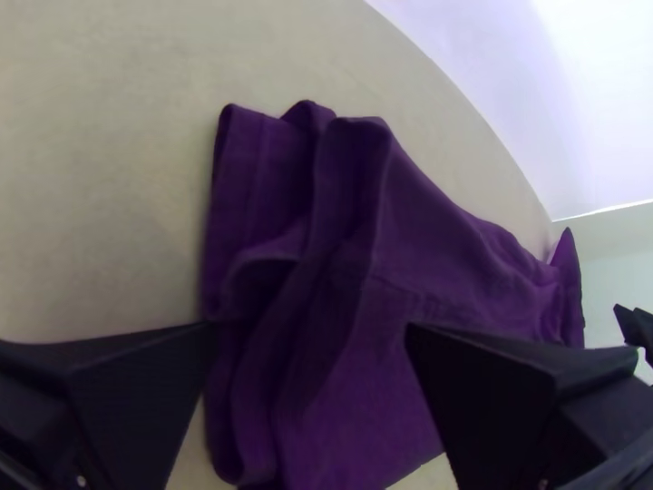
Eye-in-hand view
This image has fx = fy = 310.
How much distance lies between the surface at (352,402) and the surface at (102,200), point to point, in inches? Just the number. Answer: 5.5
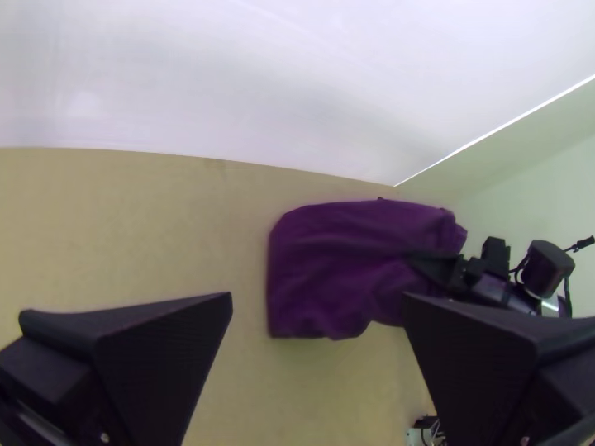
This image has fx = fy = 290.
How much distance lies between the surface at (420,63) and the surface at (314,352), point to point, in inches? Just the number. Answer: 24.2
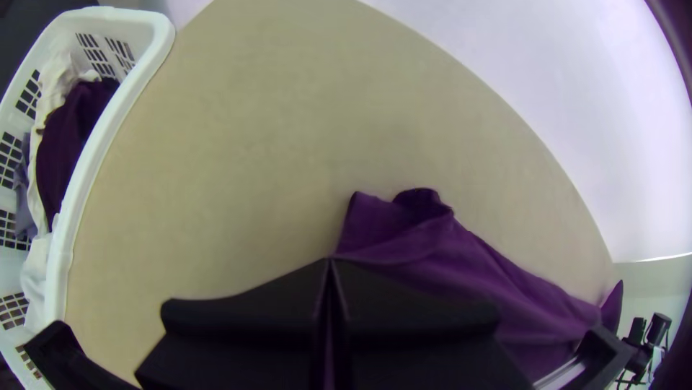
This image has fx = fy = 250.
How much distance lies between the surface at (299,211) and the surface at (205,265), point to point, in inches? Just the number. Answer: 3.0
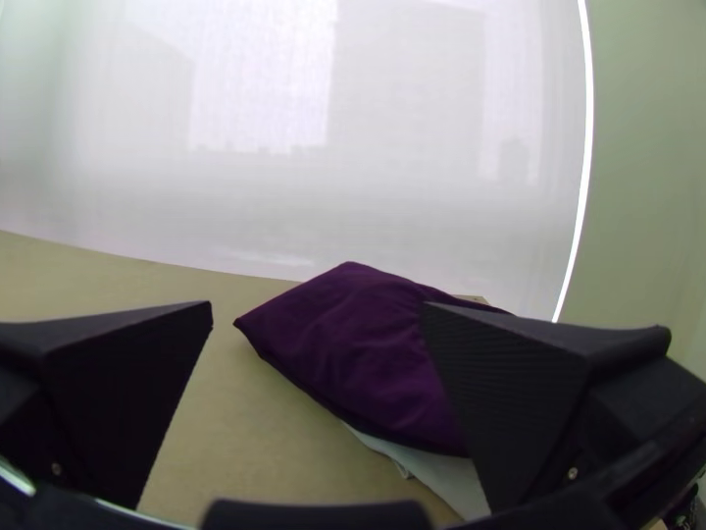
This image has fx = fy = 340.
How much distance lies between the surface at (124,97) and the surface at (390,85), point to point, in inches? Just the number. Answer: 23.3
